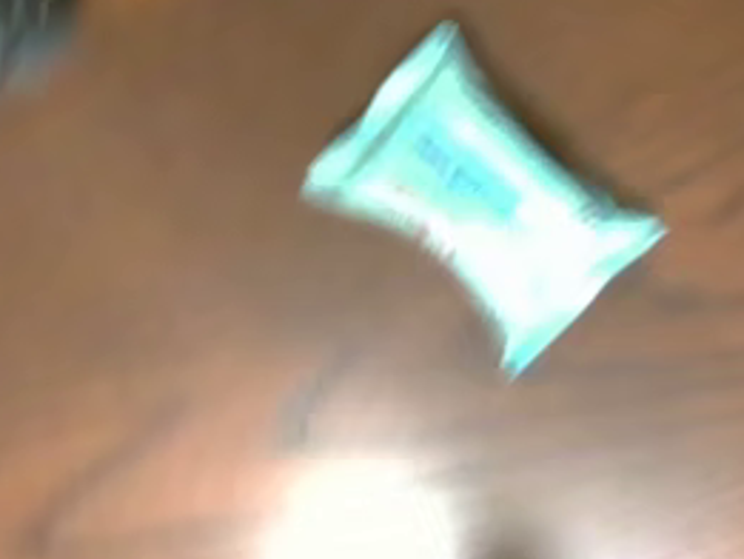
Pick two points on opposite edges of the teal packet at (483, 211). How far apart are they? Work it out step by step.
Physical span ≈ 12.6 cm
Opposite edges: (373, 104), (584, 309)
Span in the image = √((584 − 373)² + (309 − 104)²) = 294 px
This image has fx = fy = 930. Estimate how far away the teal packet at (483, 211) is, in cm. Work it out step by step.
Distance from the camera = focal length × physical span ÷ span in the image = 930 × 12.6 ÷ 294 = 39.9 cm
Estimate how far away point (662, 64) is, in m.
0.41
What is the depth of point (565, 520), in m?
0.43
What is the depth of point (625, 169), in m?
0.41
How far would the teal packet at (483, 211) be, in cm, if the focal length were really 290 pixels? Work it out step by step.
Distance from the camera = focal length × physical span ÷ span in the image = 290 × 12.6 ÷ 294 = 12.4 cm
